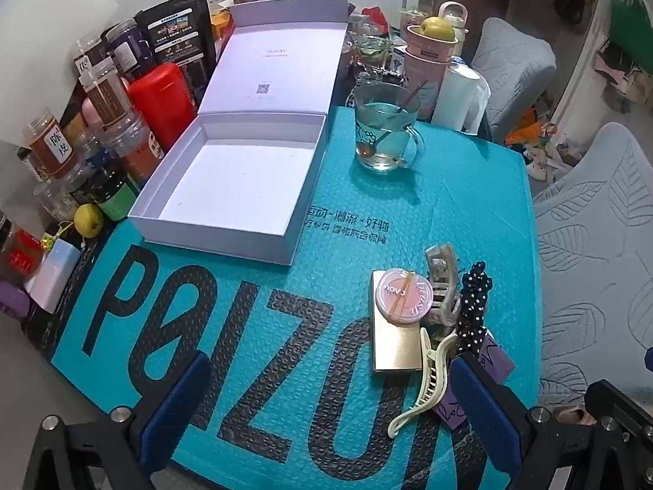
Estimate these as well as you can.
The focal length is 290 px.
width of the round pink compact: 0.05m.
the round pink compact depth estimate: 0.26m.
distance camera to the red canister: 0.34m.
